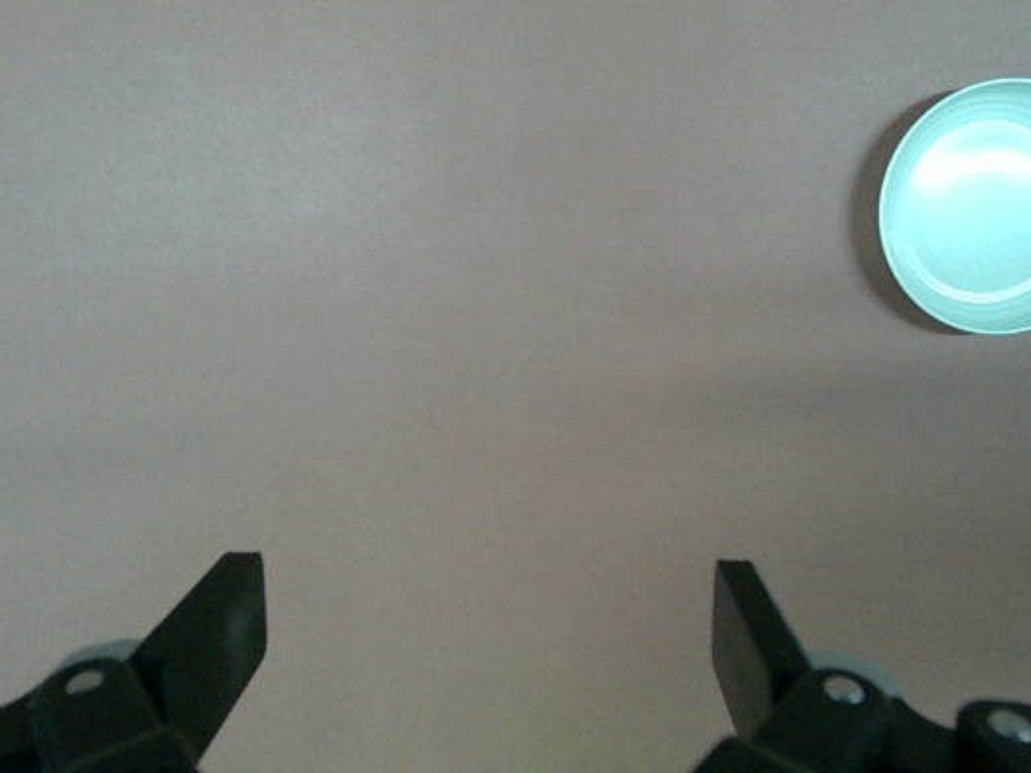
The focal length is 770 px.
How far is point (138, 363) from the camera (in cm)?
63.2
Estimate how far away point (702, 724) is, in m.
0.668
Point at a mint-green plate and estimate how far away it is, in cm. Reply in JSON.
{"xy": [1008, 186], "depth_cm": 61.0}
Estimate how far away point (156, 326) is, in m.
0.628
